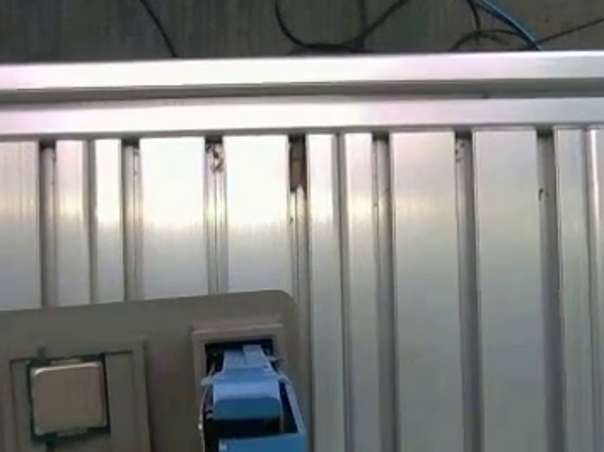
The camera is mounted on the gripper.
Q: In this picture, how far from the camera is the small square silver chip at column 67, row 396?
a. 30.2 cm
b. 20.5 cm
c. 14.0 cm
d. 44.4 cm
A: a
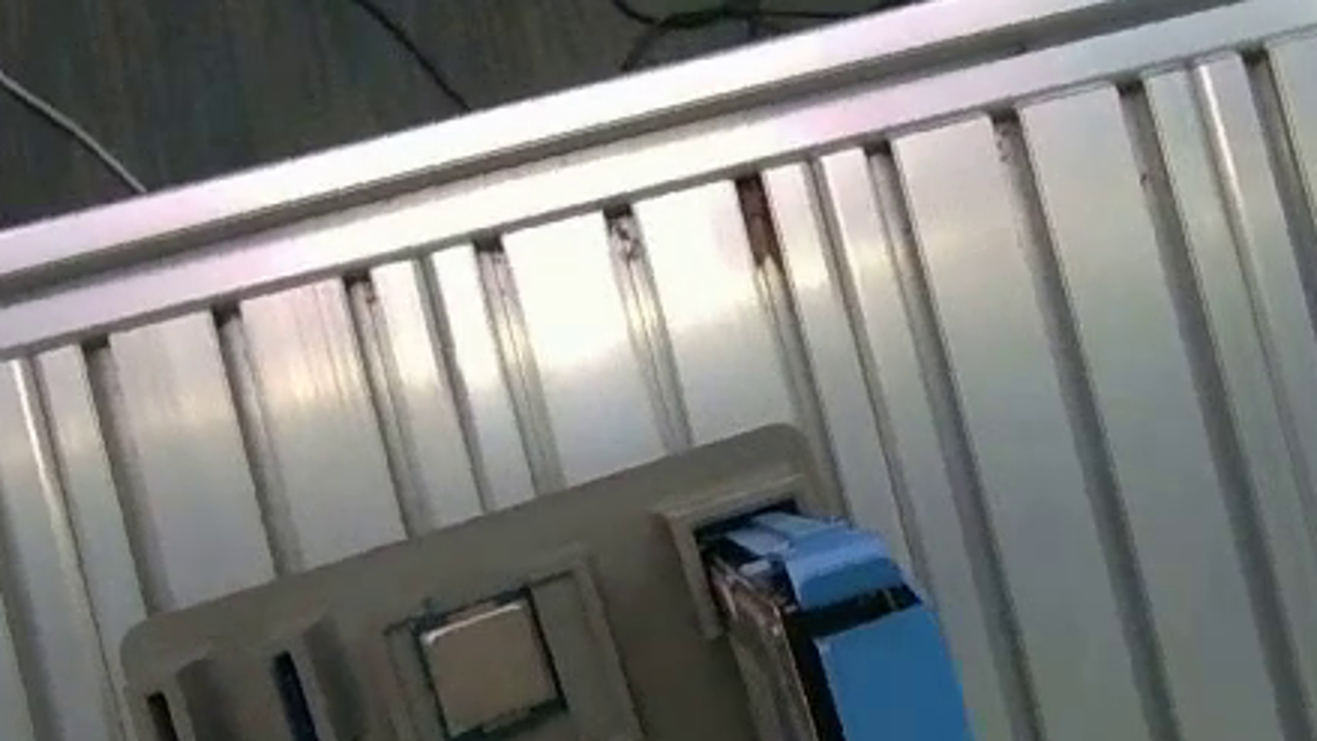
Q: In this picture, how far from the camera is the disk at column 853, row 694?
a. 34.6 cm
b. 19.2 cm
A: b
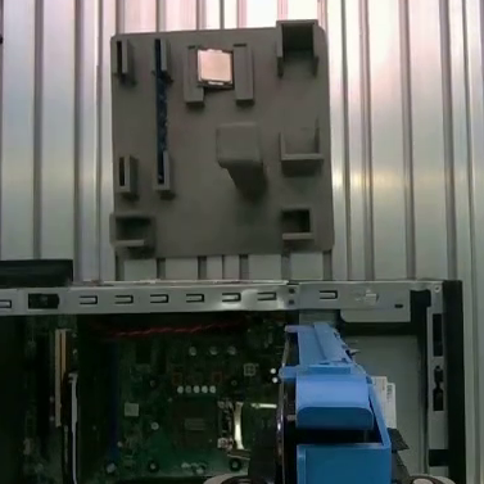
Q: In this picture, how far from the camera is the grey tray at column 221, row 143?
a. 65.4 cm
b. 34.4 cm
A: b
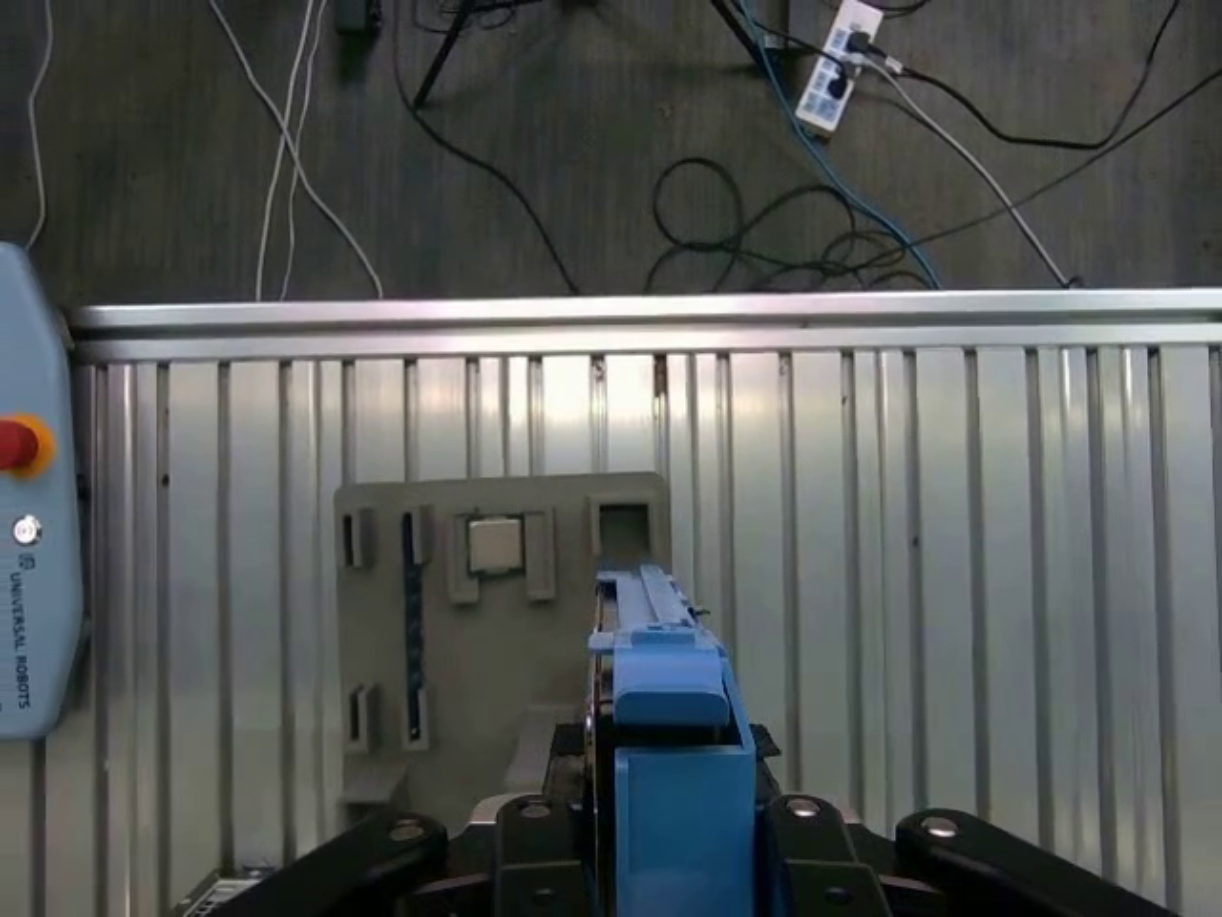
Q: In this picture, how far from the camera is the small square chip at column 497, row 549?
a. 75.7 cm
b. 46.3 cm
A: b
